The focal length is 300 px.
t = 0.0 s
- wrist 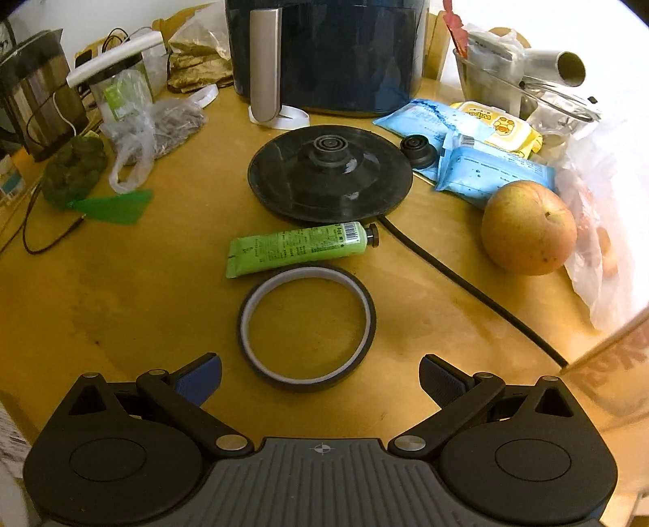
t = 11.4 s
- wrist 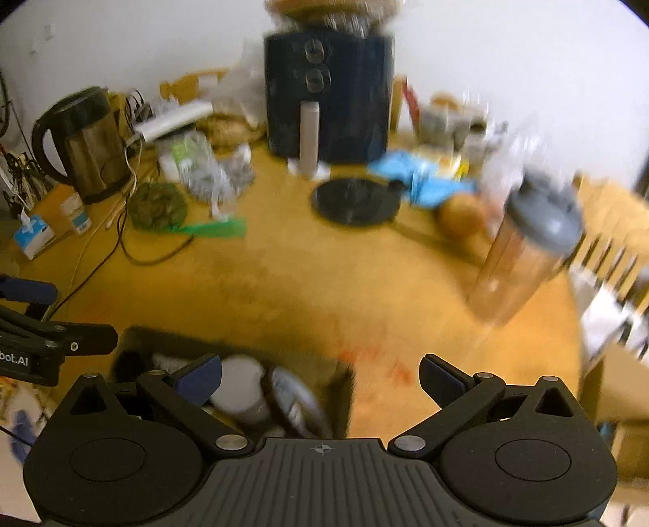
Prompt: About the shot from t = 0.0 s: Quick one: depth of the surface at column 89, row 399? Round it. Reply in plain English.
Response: 0.06 m, roughly.

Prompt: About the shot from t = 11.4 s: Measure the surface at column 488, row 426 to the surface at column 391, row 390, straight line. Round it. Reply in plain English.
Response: Just about 0.22 m.

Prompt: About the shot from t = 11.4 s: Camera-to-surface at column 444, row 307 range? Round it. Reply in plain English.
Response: Estimated at 0.32 m.

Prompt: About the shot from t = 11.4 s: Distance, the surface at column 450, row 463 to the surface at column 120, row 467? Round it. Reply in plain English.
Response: I'd say 0.06 m.

